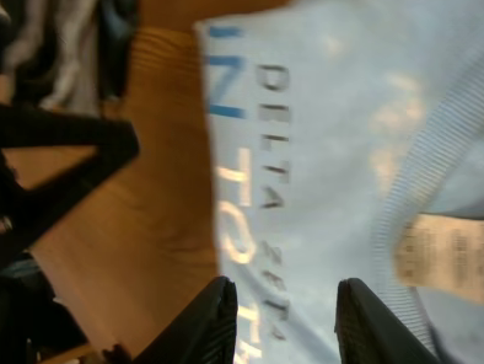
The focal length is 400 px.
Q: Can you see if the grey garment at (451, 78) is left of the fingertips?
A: no
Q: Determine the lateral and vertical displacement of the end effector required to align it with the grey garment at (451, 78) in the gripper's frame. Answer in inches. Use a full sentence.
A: The alignment correction needed for the grey garment at (451, 78) in the end effector's frame is 2.4in right and 1.4in up.
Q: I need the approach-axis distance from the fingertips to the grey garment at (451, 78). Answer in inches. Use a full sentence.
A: The forward distance from the fingertips along the gripper's axis to the grey garment at (451, 78) is 2.8in.
